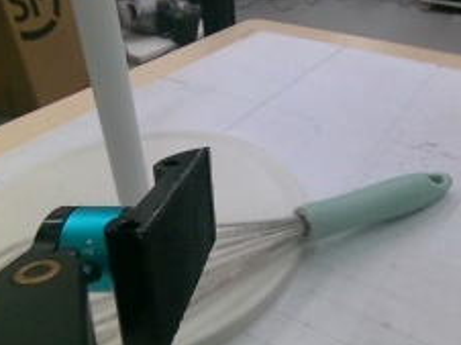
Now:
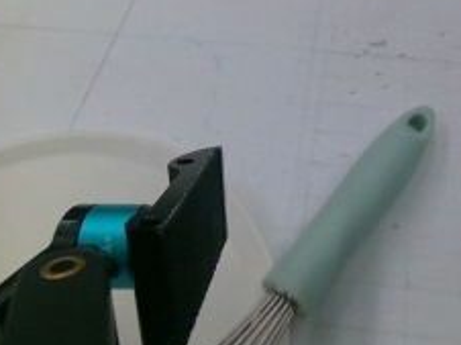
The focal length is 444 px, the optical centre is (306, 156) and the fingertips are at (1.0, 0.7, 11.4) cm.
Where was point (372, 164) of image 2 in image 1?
[393, 189]
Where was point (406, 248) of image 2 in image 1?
[401, 247]
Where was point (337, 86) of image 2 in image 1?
[391, 158]
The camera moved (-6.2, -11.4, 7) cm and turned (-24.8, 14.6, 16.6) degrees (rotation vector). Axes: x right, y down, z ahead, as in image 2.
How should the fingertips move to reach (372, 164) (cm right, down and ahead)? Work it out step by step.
In image 1: (393, 189)
Lens distortion: small
Without the rotation = (393, 189) rotated by (24.8, -14.6, -16.6) degrees = (257, -19)
Disparity in y = -19 - 164 = -183 px
Pixels from centre = -19 - 156 = -175 px
Depth = (focal length * move down - pixels from centre * move ahead) / disparity = (444 * (-11.4) - (-175) * 7) / (-183) = (-5061.6 - (-1225)) / (-183) = -3836.6 / (-183) = 21.0 cm
Right of the camera = (x - centre x) * depth / focal length = (372 - 306) * 21.0 / 444 = 3.1 cm
Down from the camera = (y - centre y) * depth / focal length = (164 - 156) * 21.0 / 444 = 0.4 cm
Offset = (right, down, depth) - fingertips = (3.1, 0.4, 21.0) - (1.0, 0.7, 11.4) = (2.1, -0.3, 9.6) cm
Would the fingertips close on that exact spot? no
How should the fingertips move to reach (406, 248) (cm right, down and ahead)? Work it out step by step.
In image 1: (401, 247)
Lens distortion: small
Without the rotation = (401, 247) rotated by (24.8, -14.6, -16.6) degrees = (280, 39)
Disparity in y = 39 - 248 = -209 px
Pixels from centre = 39 - 156 = -117 px
Depth = (focal length * move down - pixels from centre * move ahead) / disparity = (444 * (-11.4) - (-117) * 7) / (-209) = (-5061.6 - (-819)) / (-209) = -4242.6 / (-209) = 20.3 cm
Right of the camera = (x - centre x) * depth / focal length = (406 - 306) * 20.3 / 444 = 4.6 cm
Down from the camera = (y - centre y) * depth / focal length = (248 - 156) * 20.3 / 444 = 4.2 cm
Offset = (right, down, depth) - fingertips = (4.6, 4.2, 20.3) - (1.0, 0.7, 11.4) = (3.6, 3.5, 8.9) cm
Would the fingertips close on that exact spot? no
